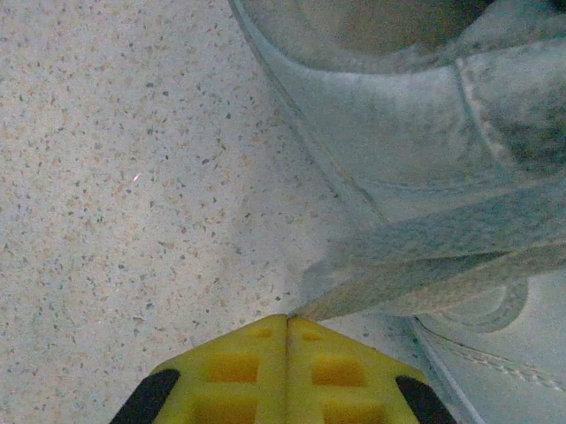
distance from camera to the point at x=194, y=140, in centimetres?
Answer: Maybe 17.7 cm.
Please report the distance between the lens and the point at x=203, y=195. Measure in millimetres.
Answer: That's 171 mm.
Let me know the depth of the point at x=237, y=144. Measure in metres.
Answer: Its depth is about 0.170 m.
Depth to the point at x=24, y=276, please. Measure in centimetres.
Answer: Somewhere near 19.2 cm.
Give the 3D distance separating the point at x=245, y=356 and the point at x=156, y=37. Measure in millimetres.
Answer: That's roughly 186 mm.
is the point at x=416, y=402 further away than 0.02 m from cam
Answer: Yes
